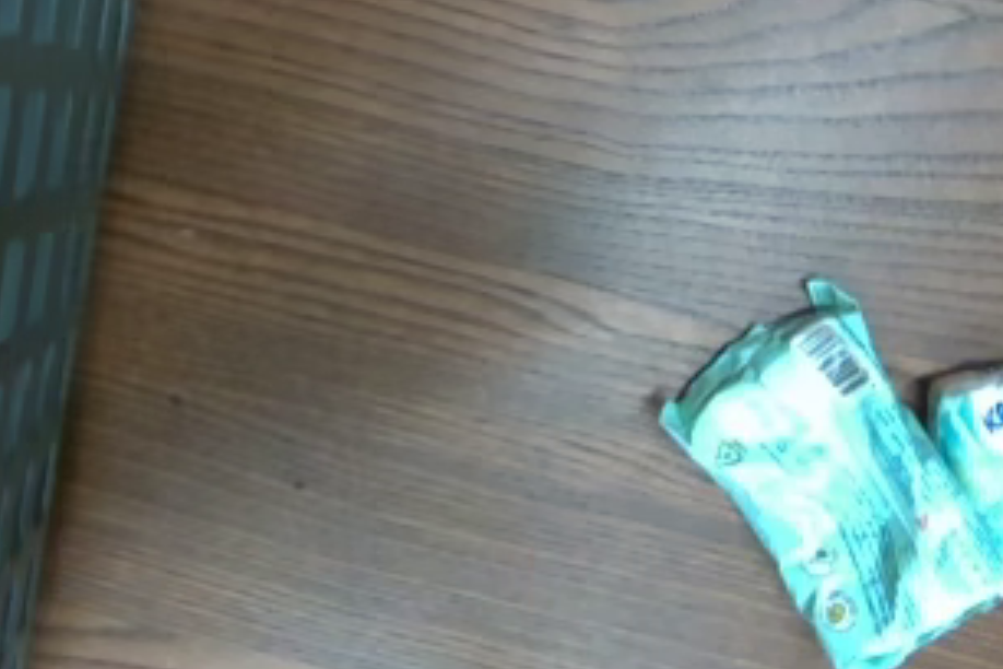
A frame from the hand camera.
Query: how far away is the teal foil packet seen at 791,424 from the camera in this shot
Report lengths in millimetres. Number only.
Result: 357
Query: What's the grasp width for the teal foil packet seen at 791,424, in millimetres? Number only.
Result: 64
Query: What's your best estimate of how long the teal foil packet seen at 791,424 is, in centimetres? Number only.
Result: 11.6
